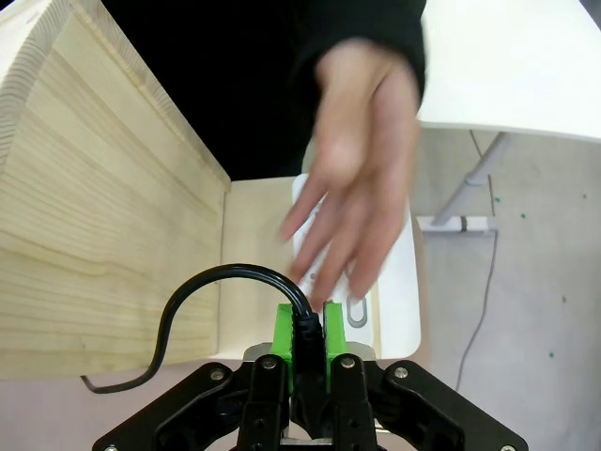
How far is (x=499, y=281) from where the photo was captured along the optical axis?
120.7 centimetres

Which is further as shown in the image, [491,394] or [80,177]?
[491,394]

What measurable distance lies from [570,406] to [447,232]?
1.006 metres

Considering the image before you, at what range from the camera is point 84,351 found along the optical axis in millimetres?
143

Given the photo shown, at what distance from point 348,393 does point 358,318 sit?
0.678 feet

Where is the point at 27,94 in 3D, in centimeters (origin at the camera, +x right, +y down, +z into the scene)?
(-12.1, -6.1, 10.6)

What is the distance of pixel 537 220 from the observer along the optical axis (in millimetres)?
1250

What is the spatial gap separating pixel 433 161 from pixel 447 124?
100.2 cm

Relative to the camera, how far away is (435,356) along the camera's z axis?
3.823 ft

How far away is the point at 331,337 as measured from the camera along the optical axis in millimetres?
119

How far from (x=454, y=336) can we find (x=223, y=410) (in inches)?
50.68

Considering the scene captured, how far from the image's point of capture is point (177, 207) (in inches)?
10.44

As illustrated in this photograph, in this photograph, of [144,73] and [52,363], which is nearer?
[52,363]

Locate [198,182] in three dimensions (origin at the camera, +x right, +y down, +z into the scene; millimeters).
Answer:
(-97, -47, 310)

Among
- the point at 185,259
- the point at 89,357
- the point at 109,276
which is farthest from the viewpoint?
the point at 185,259

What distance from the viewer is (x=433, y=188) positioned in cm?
134.2

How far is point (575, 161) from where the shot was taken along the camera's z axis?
1.297 m

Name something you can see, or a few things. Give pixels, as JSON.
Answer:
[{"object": "cable", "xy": [211, 275]}]
